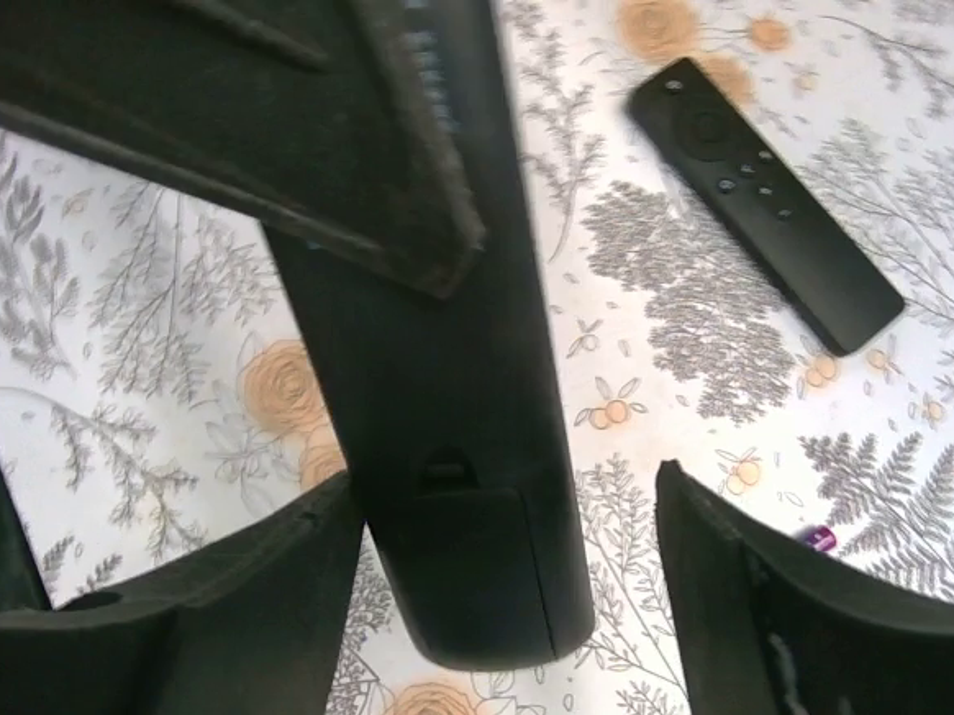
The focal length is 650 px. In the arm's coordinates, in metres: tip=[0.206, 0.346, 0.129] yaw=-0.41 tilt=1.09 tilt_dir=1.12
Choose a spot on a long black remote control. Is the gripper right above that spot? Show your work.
Long black remote control: at (808, 258)
Spot straight below the gripper: (511, 483)
Error right in the picture: about 0.131 m
Error up in the picture: about 0.104 m
Picture right, in the arm's axes = (cos(yaw), sin(yaw)) = (cos(-0.41), sin(-0.41)) = (0.917, -0.399)
Picture up, in the arm's axes = (-sin(yaw), cos(yaw)) = (0.399, 0.917)
Move = error right * picture right + error up * picture up = 0.131 * (0.917, -0.399) + 0.104 * (0.399, 0.917) = (0.162, 0.043) m
New position = tip + move = (0.206, 0.346) + (0.162, 0.043) = (0.368, 0.389) m
Distance to move = sqrt(0.162^2 + 0.043^2) = 0.168 m
Lined up (within 0.02 m)? 0.168 >= 0.02, so no
